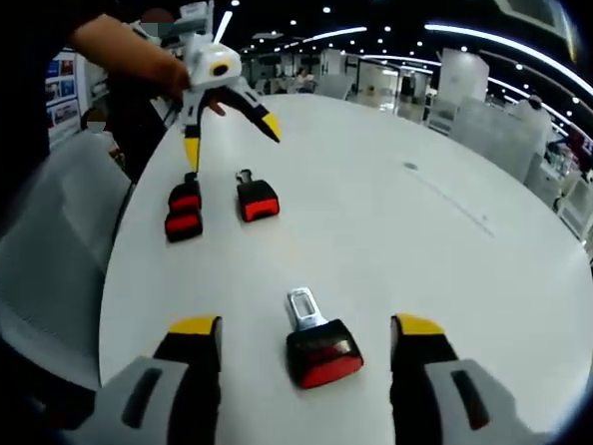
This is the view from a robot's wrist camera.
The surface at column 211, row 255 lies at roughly 23.1 centimeters from the camera.
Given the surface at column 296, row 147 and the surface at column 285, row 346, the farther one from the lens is the surface at column 296, row 147.
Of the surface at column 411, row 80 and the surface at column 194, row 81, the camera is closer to the surface at column 194, row 81.
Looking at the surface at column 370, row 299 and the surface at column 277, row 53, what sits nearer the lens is the surface at column 370, row 299.
